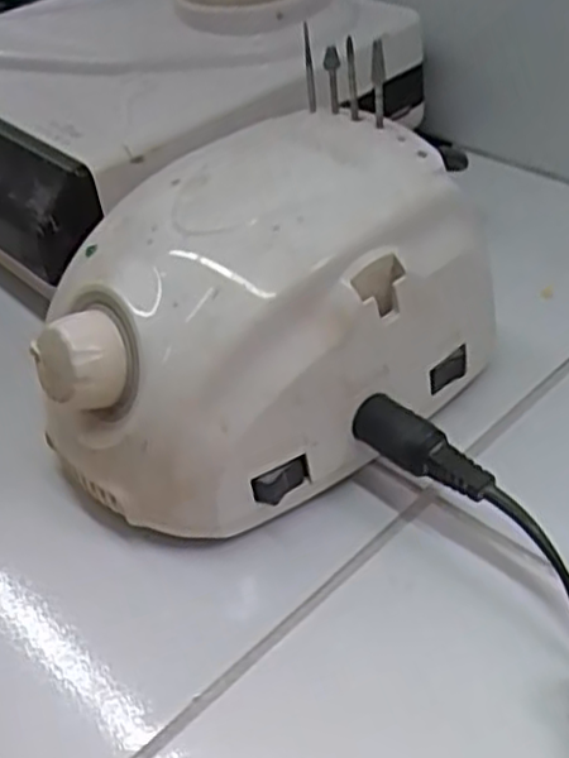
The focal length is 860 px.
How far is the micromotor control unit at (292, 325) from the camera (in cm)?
28.0
